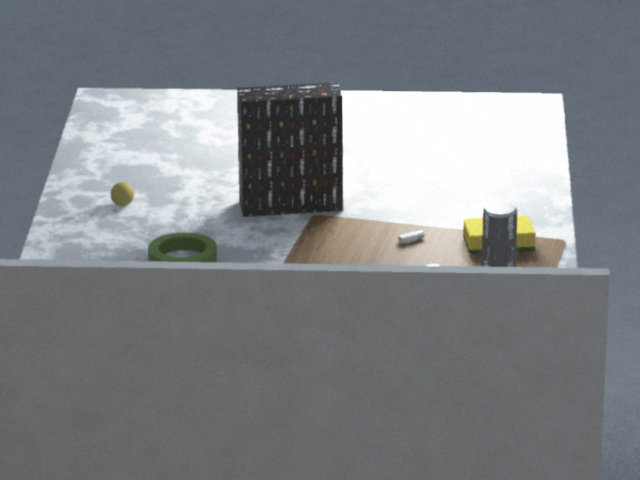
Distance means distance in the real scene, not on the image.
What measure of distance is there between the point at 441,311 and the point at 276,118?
805 millimetres

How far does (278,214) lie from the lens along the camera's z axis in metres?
4.399

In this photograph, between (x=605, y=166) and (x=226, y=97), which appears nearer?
(x=226, y=97)

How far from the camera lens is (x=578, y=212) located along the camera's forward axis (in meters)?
6.417

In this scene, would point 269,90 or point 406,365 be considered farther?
point 269,90

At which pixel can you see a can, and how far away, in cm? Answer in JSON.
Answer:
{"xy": [499, 235], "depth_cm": 408.8}

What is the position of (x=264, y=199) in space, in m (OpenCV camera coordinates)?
(-0.091, -0.066, 4.384)

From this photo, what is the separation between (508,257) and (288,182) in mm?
450

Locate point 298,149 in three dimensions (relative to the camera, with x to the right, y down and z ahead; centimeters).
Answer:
(-3.5, -14.7, 435.4)

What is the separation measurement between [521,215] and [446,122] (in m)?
0.476

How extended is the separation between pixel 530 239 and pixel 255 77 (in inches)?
119.05

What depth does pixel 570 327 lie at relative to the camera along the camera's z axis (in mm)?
3614

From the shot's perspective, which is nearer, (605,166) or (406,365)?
(406,365)

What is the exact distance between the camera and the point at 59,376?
3684 millimetres

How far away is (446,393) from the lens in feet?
12.029

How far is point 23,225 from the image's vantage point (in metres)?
6.369

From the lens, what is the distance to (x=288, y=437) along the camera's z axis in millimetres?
3708

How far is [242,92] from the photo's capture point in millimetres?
4340
